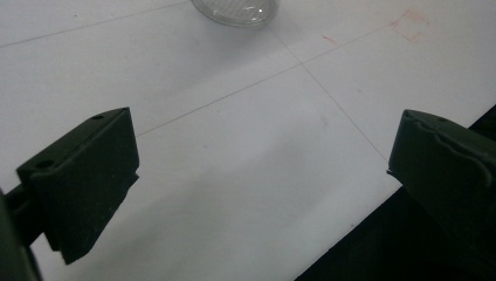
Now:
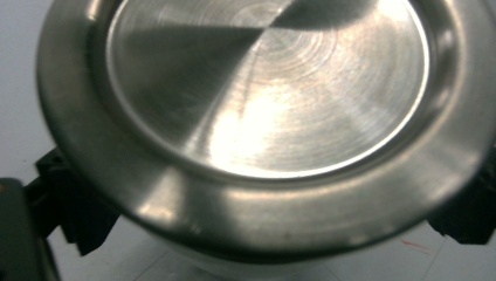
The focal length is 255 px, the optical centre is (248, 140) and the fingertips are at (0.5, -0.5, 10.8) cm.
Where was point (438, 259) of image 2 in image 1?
[340, 48]
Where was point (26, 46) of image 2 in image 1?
out of view
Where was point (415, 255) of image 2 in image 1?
[327, 42]
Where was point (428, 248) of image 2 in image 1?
[336, 42]
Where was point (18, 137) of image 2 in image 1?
out of view
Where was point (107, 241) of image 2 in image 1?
out of view
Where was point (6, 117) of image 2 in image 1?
out of view
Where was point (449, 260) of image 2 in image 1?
[349, 50]
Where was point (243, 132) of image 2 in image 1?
out of view
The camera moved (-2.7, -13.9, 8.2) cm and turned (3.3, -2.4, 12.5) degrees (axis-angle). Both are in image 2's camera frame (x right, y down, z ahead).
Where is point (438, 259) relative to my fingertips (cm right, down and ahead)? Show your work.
Same point in image 1: (340, 48)
Lens distortion: small
With the camera's turn undone = (340, 48) rotated by (-3.3, 2.4, -12.5) degrees = (330, 44)
Shift in y = 44 - 259 = -215 px
Pixels from centre = 44 - 140 = -96 px
Depth = (focal length × move down - pixels from centre × move ahead) / shift = (255 × (-13.9) - (-96) × 8.2) / (-215) = (-3544.5 - (-787.2)) / (-215) = -2757.3 / (-215) = 12.8 cm
Right of the camera ≈ 9.7 cm
Down from the camera ≈ 6.0 cm
From the fingertips = (right, down, depth) - fingertips = (9.7, 6.0, 12.8) - (0.5, -0.5, 10.8) = (9.2, 6.5, 2.0) cm
Between the fingers? no
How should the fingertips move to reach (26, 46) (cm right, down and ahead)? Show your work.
Same point in image 1: out of view, so can't triangulate
Depth by eye ≈ 19.1 cm
Right of the camera ≈ -16.8 cm
Down from the camera ≈ -7.2 cm
From the fingertips = (right, down, depth) - fingertips = (-16.8, -7.2, 19.1) - (0.5, -0.5, 10.8) = (-17.3, -6.7, 8.3) cm
Between the fingers? no
